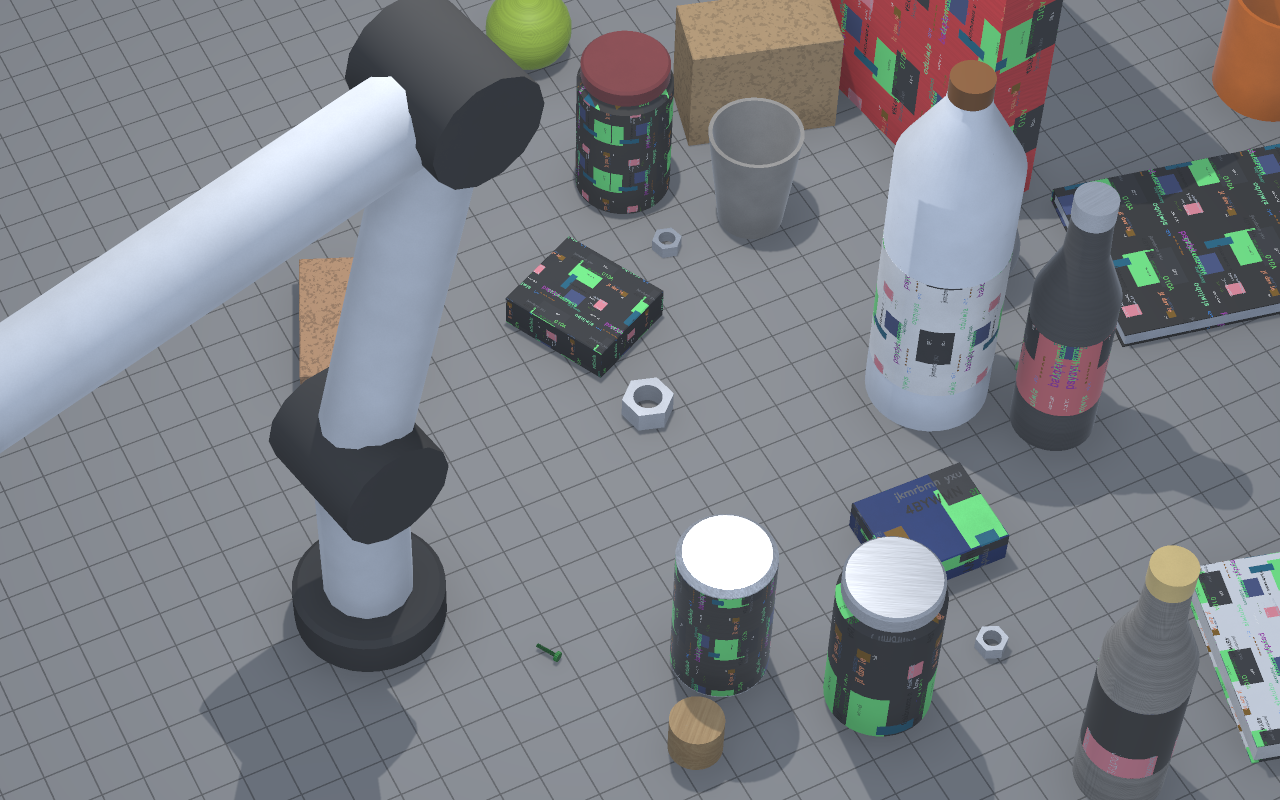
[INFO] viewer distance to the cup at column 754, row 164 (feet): 7.5
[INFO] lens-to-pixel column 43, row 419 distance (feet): 5.5
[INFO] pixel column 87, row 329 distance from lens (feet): 5.5
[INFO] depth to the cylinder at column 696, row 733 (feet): 6.5
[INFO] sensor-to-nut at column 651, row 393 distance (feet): 7.2
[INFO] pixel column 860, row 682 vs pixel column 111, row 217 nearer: pixel column 860, row 682
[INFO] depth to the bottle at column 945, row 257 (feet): 6.7
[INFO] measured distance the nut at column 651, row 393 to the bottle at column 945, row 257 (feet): 0.9
